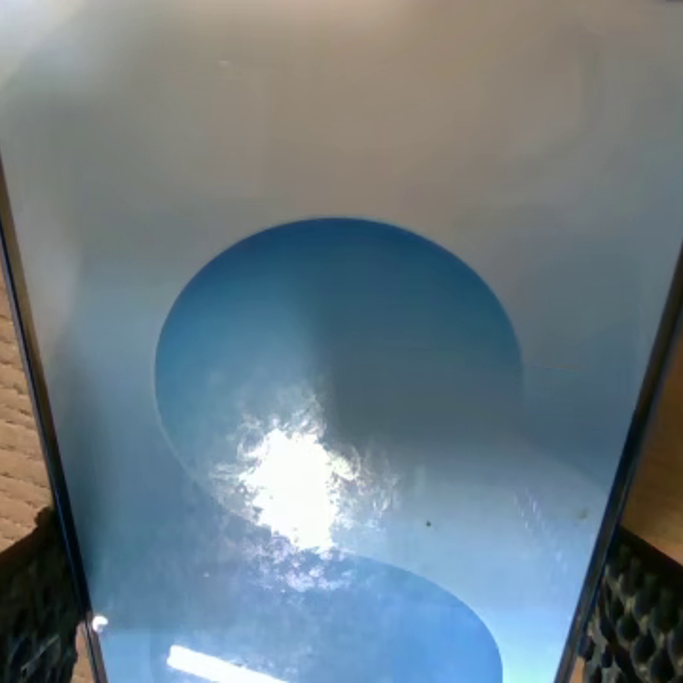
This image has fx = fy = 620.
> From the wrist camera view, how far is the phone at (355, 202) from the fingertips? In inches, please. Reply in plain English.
The straight-line distance between the gripper tips and the phone at (355, 202) is 2.2 in.
